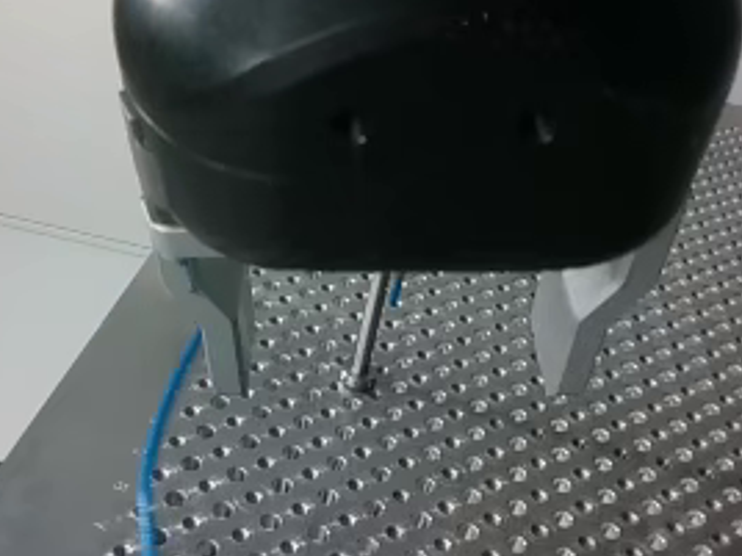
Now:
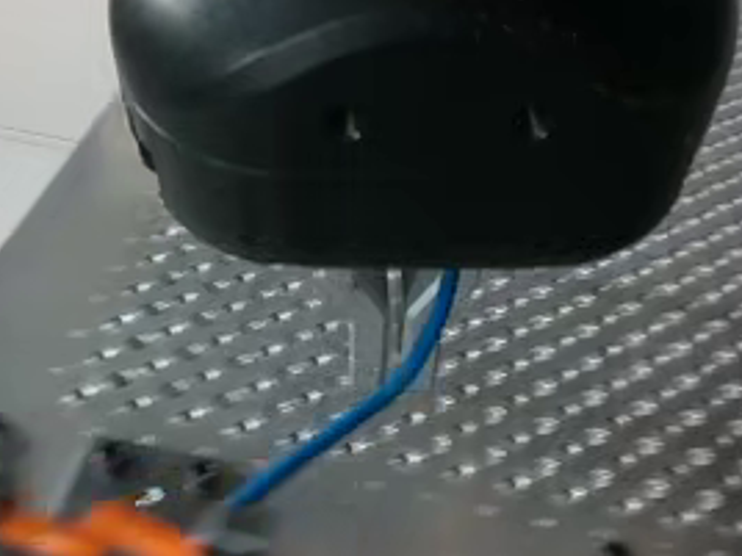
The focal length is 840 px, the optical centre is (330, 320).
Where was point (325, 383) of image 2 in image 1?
[356, 544]
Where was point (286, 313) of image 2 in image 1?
[319, 470]
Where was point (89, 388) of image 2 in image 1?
[131, 546]
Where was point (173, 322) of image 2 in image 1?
[210, 477]
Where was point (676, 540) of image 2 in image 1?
out of view
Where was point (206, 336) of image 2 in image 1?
[241, 492]
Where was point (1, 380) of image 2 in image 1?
[48, 535]
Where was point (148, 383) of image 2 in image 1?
[185, 541]
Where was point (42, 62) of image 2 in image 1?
[80, 161]
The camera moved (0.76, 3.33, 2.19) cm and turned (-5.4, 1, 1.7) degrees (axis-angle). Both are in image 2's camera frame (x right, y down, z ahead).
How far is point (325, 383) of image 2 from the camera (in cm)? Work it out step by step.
In image 1: (356, 544)
Lens distortion: small
With the camera's turn undone = (356, 544) rotated by (5.4, -1, -1.7) degrees = (346, 460)
Parallax in y = 460 − 383 = 77 px
Pixels from centre = 460 − 320 = 140 px
Depth = (focal length × move down − pixels from centre × move ahead) ÷ parallax = (840 × 3.33 − 140 × 2.19) ÷ 77 = (2797.2 − 306.6) ÷ 77 = 2490.6 ÷ 77 = 32.3 cm
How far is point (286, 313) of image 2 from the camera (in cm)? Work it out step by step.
In image 1: (319, 470)
Lens distortion: small
With the camera's turn undone = (319, 470) rotated by (5.4, -1, -1.7) degrees = (308, 390)
Parallax in y = 390 − 313 = 77 px
Pixels from centre = 390 − 320 = 70 px
Depth = (focal length × move down − pixels from centre × move ahead) ÷ parallax = (840 × 3.33 − 70 × 2.19) ÷ 77 = (2797.2 − 153.3) ÷ 77 = 2643.9 ÷ 77 = 34.3 cm
